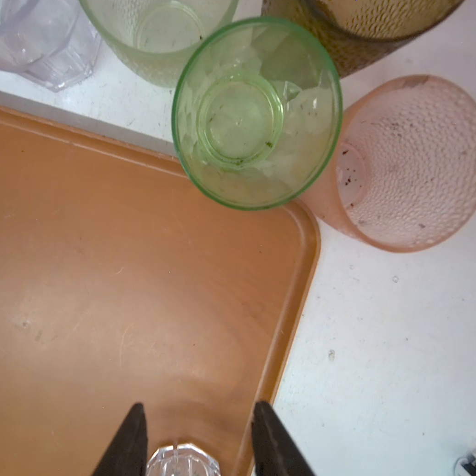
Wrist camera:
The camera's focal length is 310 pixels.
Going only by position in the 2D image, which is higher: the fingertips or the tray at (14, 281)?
the tray at (14, 281)
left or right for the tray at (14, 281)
left
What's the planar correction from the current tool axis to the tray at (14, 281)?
12.6 cm to the left / 3.5 cm down
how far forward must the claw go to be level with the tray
about 12.6 cm
